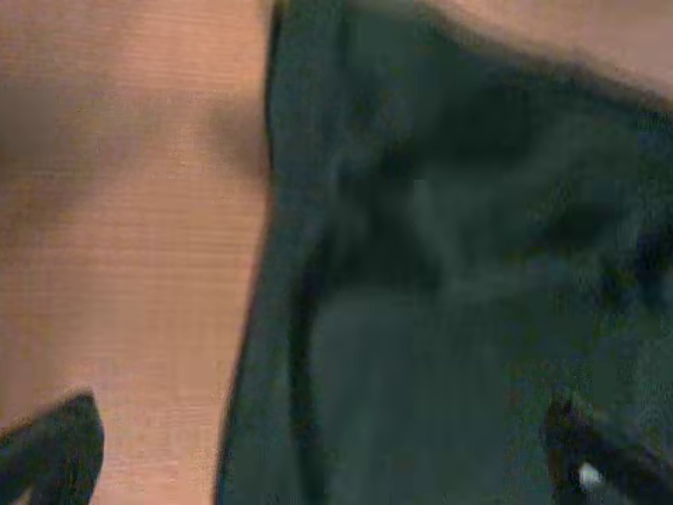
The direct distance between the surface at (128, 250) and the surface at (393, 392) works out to 5.5 inches.
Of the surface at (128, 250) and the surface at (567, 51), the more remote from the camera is the surface at (567, 51).
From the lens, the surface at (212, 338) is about 8.1 inches away.
